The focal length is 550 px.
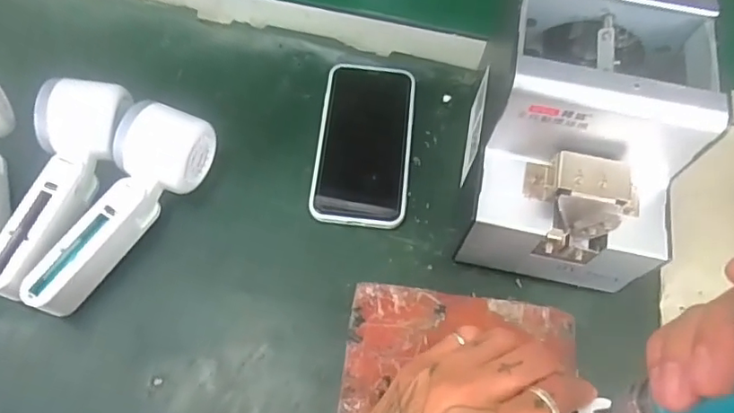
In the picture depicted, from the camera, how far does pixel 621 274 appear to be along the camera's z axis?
382mm

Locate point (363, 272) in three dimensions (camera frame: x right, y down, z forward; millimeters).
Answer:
(-2, 49, 411)

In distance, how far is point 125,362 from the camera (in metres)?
0.38

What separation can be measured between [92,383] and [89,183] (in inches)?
5.67

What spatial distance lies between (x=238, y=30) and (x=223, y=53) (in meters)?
0.03

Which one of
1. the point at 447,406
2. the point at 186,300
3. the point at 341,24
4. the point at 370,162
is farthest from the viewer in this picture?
the point at 341,24

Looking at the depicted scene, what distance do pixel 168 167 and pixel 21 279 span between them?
0.12 metres

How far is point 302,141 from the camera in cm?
45.0

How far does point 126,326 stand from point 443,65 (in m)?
0.33

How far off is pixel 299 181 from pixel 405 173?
3.31 inches

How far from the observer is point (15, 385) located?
37.1 cm

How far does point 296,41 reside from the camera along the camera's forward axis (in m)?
0.50

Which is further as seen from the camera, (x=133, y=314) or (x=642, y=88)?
(x=133, y=314)

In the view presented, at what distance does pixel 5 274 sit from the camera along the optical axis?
0.36 m

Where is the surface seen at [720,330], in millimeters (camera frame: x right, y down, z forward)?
(119, 42, 187)

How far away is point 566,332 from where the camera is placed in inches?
14.14

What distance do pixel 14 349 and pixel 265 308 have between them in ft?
0.56

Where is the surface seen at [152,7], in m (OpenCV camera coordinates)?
(-0.193, -0.180, 0.500)

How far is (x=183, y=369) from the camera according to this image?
374 millimetres

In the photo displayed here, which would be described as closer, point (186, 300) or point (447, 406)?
point (447, 406)

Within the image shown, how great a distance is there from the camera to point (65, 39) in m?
0.50

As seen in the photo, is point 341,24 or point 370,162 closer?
point 370,162

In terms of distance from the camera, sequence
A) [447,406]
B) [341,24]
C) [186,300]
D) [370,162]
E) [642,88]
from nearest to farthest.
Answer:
[447,406] < [642,88] < [186,300] < [370,162] < [341,24]
